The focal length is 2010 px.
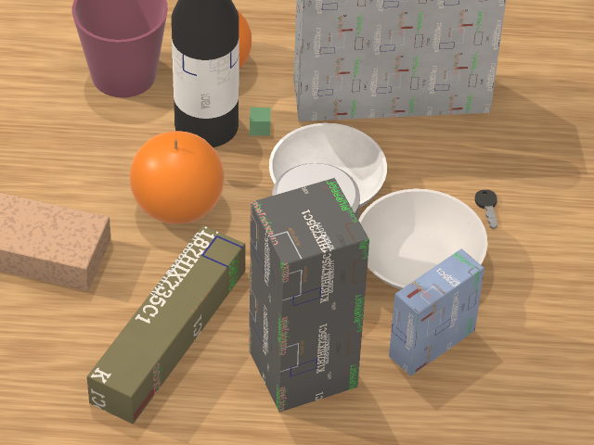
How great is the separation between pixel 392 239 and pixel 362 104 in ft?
0.506

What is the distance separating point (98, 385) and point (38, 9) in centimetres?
48.9

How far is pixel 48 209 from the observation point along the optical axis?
1772 millimetres

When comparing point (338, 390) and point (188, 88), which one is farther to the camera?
point (188, 88)

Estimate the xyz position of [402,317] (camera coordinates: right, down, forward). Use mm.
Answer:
(87, 79, 1661)

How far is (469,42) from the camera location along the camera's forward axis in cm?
183.0

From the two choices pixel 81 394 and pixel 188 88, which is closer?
pixel 81 394

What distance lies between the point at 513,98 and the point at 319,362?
0.407 metres

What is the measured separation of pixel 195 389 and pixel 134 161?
0.728ft

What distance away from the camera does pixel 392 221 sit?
1.798 meters

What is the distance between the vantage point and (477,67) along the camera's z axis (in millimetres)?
1856

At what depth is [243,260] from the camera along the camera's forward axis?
5.761 ft

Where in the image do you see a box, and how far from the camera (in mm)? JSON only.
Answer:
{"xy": [306, 293], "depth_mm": 1566}

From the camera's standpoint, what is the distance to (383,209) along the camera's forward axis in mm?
1793

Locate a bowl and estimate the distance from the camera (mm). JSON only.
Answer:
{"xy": [419, 234], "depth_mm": 1800}

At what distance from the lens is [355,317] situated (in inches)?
63.62

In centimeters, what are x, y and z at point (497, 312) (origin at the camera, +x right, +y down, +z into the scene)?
(17.5, 7.9, 175.0)

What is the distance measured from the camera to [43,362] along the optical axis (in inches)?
67.04

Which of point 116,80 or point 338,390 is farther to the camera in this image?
point 116,80
